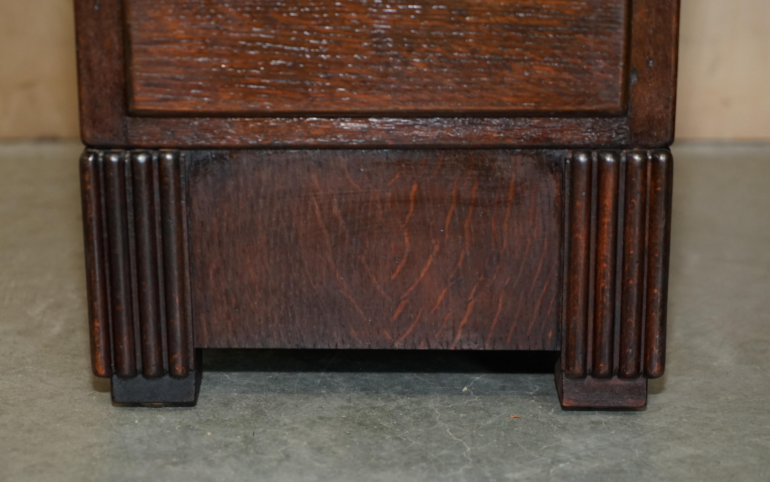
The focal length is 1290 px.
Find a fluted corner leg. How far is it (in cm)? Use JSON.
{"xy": [614, 276], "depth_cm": 93.4}
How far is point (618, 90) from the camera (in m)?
0.914
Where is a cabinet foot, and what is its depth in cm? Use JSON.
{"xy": [156, 390], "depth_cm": 96.5}
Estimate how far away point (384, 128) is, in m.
0.924
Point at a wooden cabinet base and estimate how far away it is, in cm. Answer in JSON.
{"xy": [376, 261], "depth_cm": 94.8}
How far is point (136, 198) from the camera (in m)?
0.930
